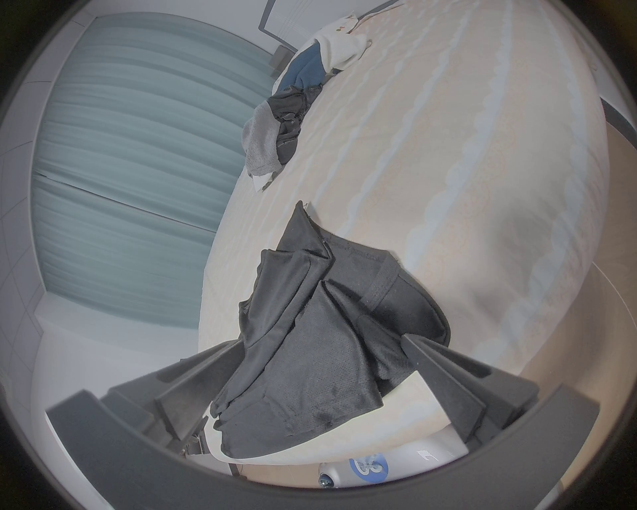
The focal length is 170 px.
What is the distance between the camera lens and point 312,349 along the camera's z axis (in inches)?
5.85

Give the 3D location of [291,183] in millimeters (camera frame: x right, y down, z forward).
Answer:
(-50, -134, 305)

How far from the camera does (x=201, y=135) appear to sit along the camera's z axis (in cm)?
108.5

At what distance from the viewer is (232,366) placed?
0.239 feet

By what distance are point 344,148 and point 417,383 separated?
0.26m

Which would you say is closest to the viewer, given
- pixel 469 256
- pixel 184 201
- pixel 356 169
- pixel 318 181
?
pixel 469 256

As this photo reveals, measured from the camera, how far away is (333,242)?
0.577ft

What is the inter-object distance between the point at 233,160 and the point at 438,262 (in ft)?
5.56

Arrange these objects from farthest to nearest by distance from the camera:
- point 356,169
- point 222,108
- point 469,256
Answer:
point 222,108, point 356,169, point 469,256

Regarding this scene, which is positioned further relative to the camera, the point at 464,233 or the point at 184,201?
the point at 184,201

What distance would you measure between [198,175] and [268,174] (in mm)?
1384

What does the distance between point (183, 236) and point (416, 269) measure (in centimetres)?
196.5

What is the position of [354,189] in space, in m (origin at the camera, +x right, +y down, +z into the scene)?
(0.038, -0.069, 0.171)

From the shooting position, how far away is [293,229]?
0.23 m

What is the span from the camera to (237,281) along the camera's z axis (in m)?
0.42

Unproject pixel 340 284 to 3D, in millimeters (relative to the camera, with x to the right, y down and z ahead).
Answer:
(20, 27, 154)

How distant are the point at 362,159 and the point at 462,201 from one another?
11.8 centimetres

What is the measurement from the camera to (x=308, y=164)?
27.2 cm

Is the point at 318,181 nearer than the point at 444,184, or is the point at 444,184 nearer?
the point at 444,184

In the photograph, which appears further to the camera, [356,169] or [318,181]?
[318,181]

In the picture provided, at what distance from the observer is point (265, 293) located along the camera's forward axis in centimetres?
25.7

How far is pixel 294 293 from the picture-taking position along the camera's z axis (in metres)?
0.20

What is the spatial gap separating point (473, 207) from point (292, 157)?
1.164 ft
